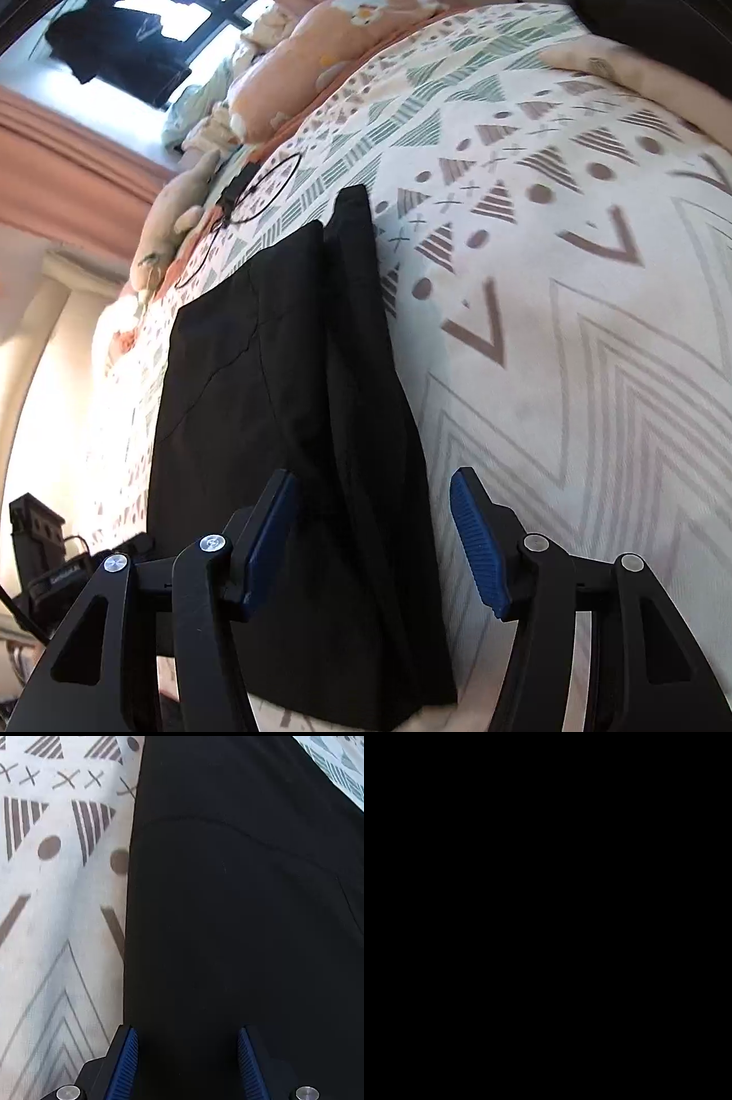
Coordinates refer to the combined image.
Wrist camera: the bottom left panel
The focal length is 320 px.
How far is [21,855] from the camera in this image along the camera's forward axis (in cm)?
15.0

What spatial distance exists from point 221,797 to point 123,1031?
0.425 feet

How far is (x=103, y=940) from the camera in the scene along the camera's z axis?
6.20 inches

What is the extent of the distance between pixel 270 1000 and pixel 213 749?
0.150 metres

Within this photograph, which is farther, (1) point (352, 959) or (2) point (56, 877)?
(1) point (352, 959)

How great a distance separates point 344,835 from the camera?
0.222 metres

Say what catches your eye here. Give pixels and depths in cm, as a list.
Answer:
- black garment (265,912): 15.4 cm

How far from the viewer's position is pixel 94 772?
0.633 feet

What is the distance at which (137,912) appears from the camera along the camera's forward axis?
0.138 metres

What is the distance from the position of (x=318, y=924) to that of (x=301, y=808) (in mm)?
86

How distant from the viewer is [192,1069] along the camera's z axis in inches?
4.39

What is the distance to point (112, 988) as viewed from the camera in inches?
5.94

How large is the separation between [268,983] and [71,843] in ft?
0.417

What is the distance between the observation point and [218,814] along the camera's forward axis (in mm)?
160

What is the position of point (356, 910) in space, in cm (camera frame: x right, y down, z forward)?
(12.3, -0.8, 20.0)

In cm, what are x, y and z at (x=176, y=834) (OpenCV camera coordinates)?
(-0.3, -4.0, 14.8)

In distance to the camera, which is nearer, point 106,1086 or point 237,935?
point 106,1086

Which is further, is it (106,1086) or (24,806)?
(24,806)
